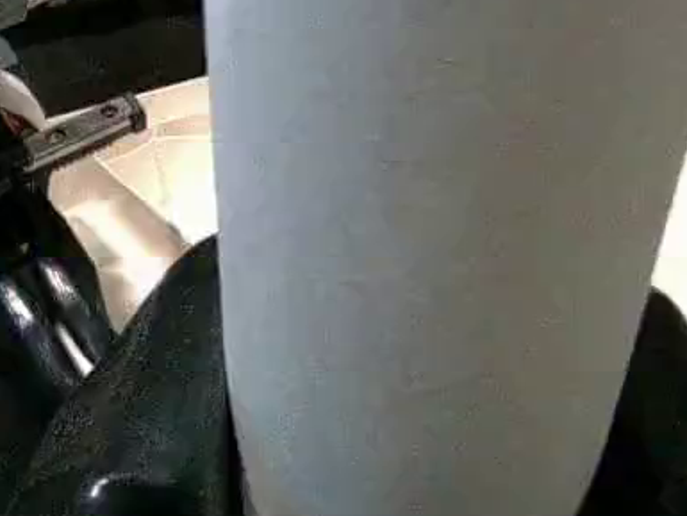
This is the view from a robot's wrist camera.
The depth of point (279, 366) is 6 cm.
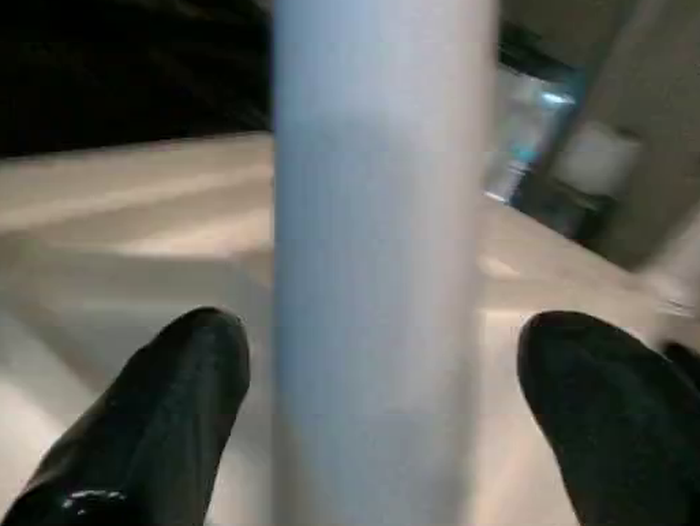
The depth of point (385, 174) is 7 cm.
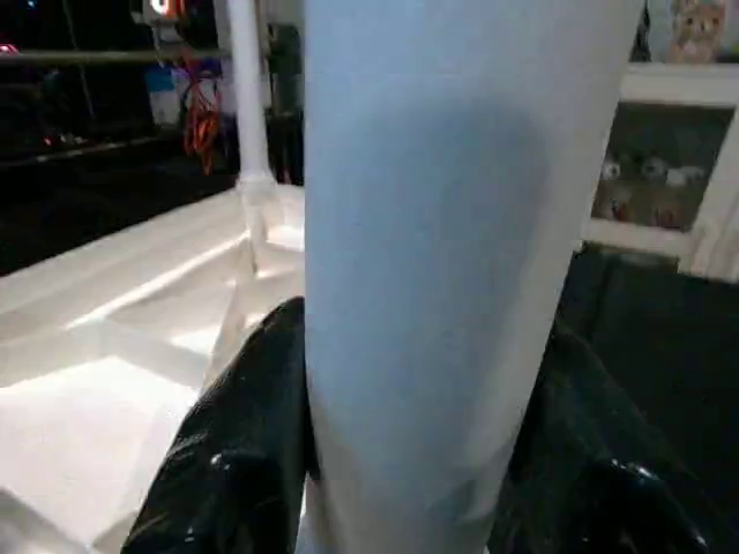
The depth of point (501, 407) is 6 cm.
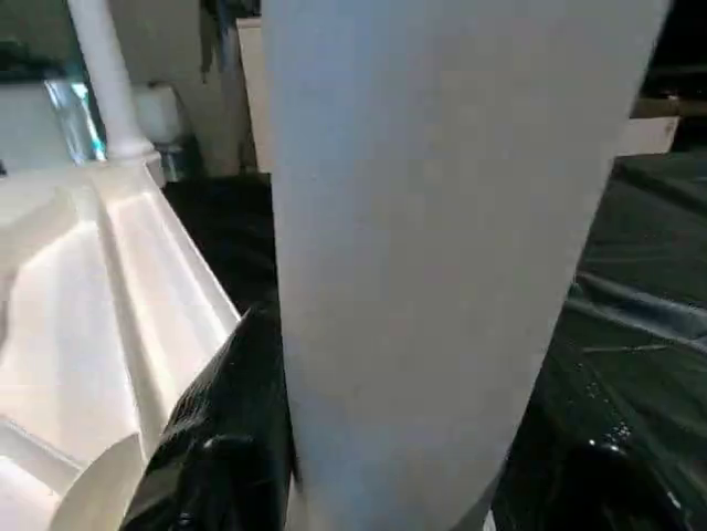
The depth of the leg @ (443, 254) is 5 cm.
